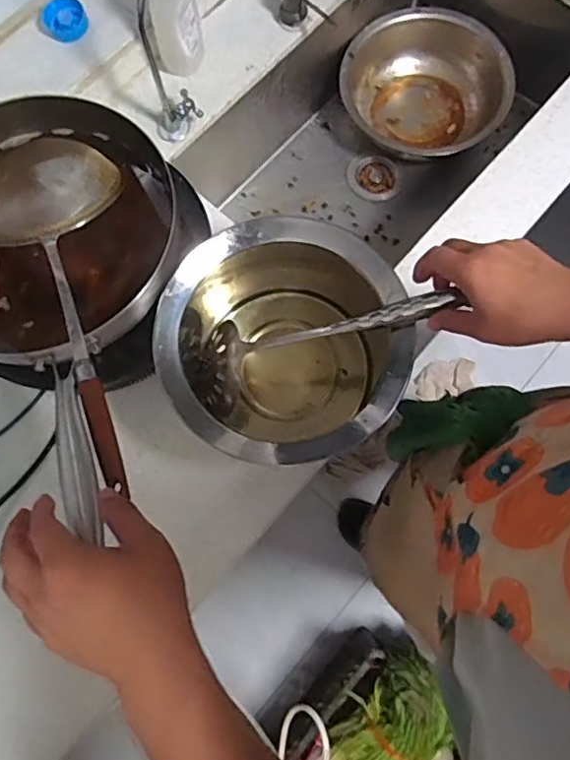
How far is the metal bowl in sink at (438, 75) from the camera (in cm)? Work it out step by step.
Opposite edges: (338, 83), (516, 83)
True size ≈ 33.1 cm
Size in pixels = 516 - 338 = 178 px
Focal length ≈ 580 px
Distance = focal length · true size / size in pixels = 580 · 33.1 / 178 = 107.9 cm
